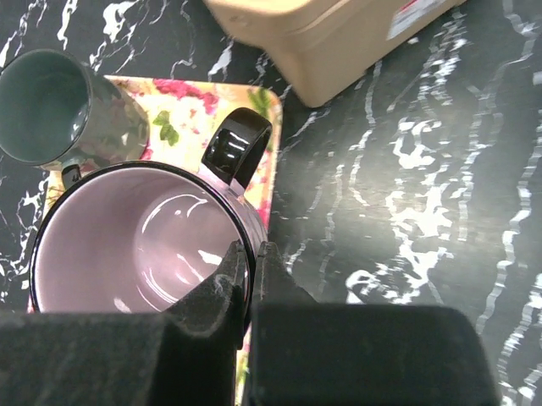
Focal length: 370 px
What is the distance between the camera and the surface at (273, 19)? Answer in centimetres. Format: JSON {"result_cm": 14.0}
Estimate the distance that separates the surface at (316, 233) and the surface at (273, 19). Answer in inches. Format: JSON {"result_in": 7.9}
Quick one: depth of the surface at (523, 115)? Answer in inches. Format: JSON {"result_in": 11.4}
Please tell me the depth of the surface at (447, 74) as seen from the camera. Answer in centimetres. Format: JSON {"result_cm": 30.3}
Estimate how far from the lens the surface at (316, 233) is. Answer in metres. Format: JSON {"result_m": 0.313}
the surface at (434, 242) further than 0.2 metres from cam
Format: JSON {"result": true}
